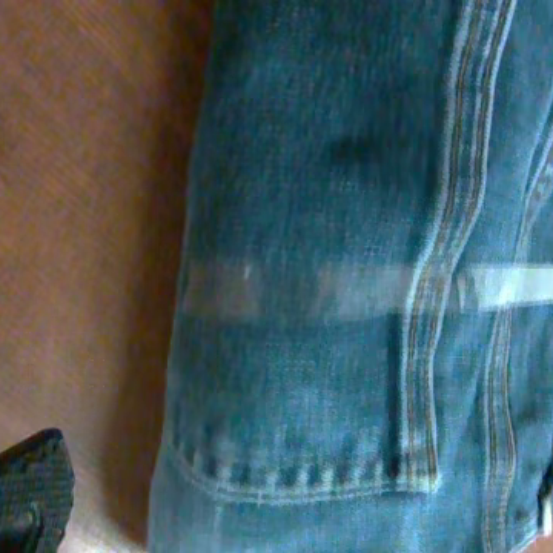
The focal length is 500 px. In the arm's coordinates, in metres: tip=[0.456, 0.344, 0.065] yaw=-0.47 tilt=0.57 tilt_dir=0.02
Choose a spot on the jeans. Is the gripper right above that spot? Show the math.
Jeans: pixel (440, 154)
Spot straight below the gripper: (264, 406)
Offset right in the picture ~ 0.041 m
Offset up in the picture ~ 0.058 m
Picture right, in the arm's axes = (cos(yaw), sin(yaw)) = (cos(-0.47), sin(-0.47)) = (0.892, -0.453)
Picture up, in the arm's axes = (-sin(yaw), cos(yaw)) = (0.453, 0.892)
Move = offset right * picture right + offset up * picture up = 0.041 * (0.892, -0.453) + 0.058 * (0.453, 0.892) = (0.063, 0.033) m
New position = tip + move = (0.456, 0.344) + (0.063, 0.033) = (0.519, 0.377) m
Distance to move = sqrt(0.063**2 + 0.033**2) = 0.071 m
Lined up (within 0.02 m)? 0.071 >= 0.02, so no
